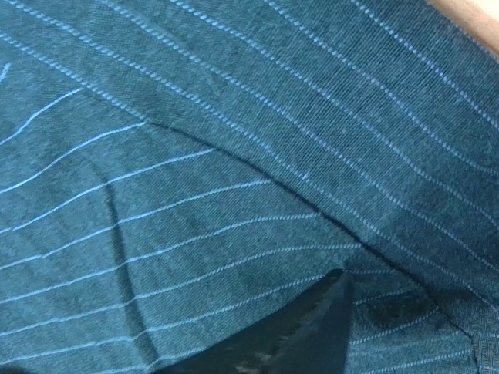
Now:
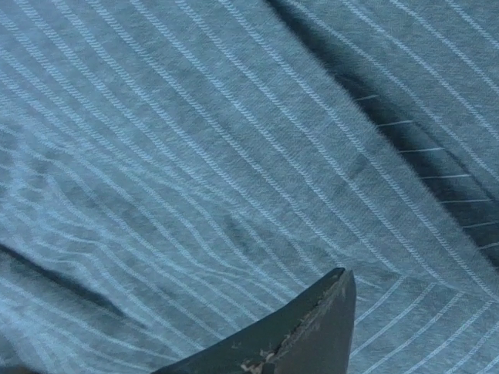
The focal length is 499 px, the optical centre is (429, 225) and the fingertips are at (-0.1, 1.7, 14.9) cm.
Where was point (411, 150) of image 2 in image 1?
[281, 220]
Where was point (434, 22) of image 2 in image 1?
[273, 47]
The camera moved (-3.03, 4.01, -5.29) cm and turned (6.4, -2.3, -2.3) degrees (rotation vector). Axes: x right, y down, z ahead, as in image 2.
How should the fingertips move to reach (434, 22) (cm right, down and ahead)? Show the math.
Match in image 1: (273, 47)
Lens distortion: small
With the camera's turn undone = (273, 47) rotated by (-6.4, 2.3, 2.3) degrees = (305, 104)
Parallax in x = 305 - 434 = -129 px
Pixels from centre = 305 - 429 = -124 px
Depth = (focal length · move right - pixels from centre · move ahead) / parallax = (499 · (-3.03) - (-124) · (-5.29)) / (-129) = (-1511.97 - 655.96) / (-129) = -2167.93 / (-129) = 16.8 cm
Right of the camera = (x - centre x) · depth / focal length = (434 - 429) · 16.8 / 499 = 0.2 cm
Down from the camera = (y - centre y) · depth / focal length = (22 - 225) · 16.8 / 499 = -6.8 cm
From the fingertips = (right, down, depth) - fingertips = (0.2, -6.8, 16.8) - (-0.1, 1.7, 14.9) = (0.3, -8.5, 1.9) cm
Would closing now pinch that exact spot? no
